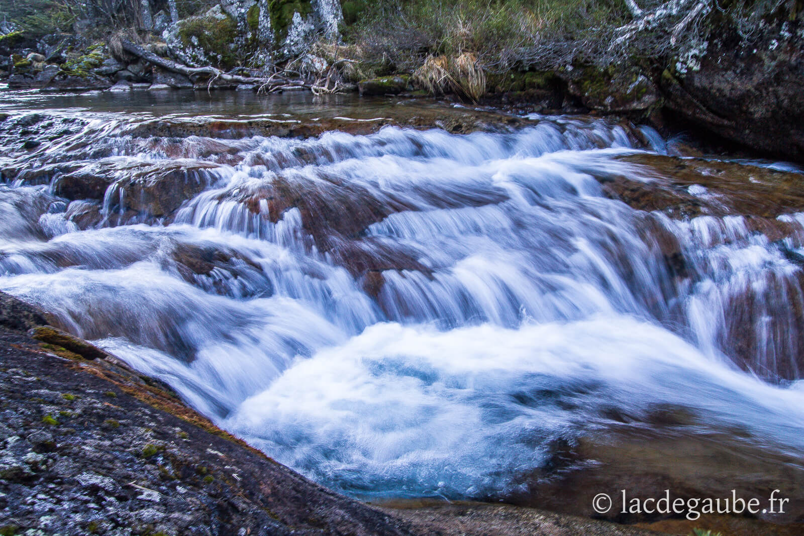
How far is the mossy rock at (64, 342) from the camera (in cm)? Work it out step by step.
Endpoints: (32, 329), (105, 357)
Real size ≈ 31.6 cm
Apparent size = √((105 - 32)² + (357 - 329)²) = 78 px
Focal length ≈ 510 px
Distance = focal length × real size / apparent size = 510 × 31.6 / 78 = 206.6 cm
